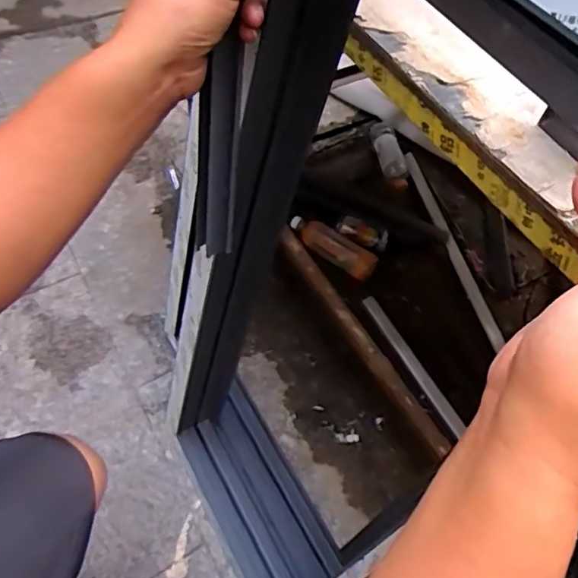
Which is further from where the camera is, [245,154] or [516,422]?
[245,154]

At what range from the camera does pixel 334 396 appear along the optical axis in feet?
3.473

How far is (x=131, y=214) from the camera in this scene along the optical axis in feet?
4.193

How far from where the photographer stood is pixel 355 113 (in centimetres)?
145.7

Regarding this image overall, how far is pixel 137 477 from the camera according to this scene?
984 mm

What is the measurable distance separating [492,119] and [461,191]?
915 mm

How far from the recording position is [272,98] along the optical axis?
478 millimetres

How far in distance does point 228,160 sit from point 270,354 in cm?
67.4

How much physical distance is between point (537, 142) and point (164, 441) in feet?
2.686

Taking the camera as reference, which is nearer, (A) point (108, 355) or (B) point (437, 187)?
(A) point (108, 355)

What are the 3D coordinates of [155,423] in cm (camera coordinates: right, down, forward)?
(-23.8, 24.0, 102.9)

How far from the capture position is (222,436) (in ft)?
3.243

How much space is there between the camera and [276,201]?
1.994 ft

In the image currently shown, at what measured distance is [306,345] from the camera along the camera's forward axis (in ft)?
3.625

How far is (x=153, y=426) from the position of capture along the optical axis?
1026mm

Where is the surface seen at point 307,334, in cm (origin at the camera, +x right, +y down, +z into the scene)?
(3.9, 9.0, 111.2)

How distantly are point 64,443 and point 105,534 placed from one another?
1.233ft

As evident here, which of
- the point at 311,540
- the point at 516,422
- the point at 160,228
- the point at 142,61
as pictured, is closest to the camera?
the point at 516,422

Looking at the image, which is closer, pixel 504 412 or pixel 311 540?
pixel 504 412

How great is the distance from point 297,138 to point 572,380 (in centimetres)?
38.1

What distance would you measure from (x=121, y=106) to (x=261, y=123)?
167mm

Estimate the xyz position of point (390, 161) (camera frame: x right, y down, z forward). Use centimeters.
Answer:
(25.5, -32.2, 132.8)

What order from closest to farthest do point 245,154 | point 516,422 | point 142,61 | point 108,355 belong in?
point 516,422 < point 142,61 < point 245,154 < point 108,355
